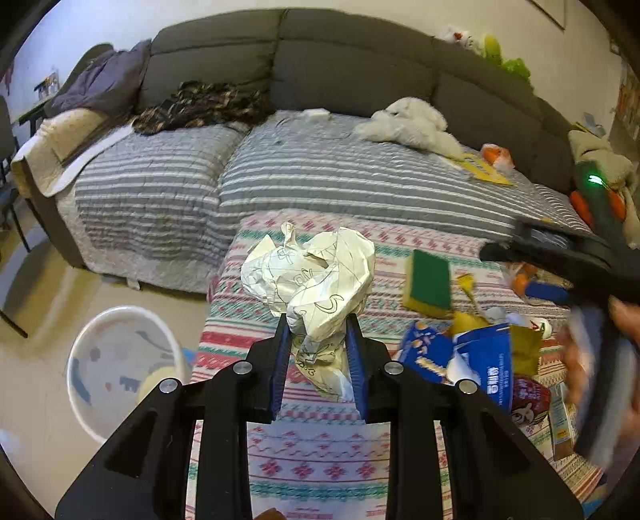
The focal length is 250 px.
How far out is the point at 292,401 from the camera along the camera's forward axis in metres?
0.205

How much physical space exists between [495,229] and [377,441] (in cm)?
44.7

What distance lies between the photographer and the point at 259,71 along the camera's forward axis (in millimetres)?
632

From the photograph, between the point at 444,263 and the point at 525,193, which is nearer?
the point at 444,263

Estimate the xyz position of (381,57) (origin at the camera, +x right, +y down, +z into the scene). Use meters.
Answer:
(0.212, -0.706, 0.613)

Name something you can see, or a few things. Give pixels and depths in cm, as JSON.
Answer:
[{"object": "grey sofa", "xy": [320, 60], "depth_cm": 62.1}, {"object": "crumpled paper wad", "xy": [316, 280], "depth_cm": 12.7}, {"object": "white waste bin", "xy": [120, 368], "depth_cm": 26.9}, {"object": "patterned worktop", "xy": [320, 460], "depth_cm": 16.6}]

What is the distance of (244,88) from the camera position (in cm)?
64.0

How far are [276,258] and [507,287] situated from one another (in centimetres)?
40.5

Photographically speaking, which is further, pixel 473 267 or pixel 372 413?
pixel 473 267

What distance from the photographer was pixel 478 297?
317mm

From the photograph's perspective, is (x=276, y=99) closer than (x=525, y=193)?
No

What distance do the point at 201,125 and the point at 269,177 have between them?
317mm

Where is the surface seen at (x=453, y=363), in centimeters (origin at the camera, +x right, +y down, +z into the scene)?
(14.8, 11.3, 22.8)

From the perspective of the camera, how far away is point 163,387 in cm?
6.1

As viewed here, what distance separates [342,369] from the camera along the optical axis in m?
0.125

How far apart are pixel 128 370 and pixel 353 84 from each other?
0.950 meters

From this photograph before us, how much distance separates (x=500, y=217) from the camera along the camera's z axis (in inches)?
16.11

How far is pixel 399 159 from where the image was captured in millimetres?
458
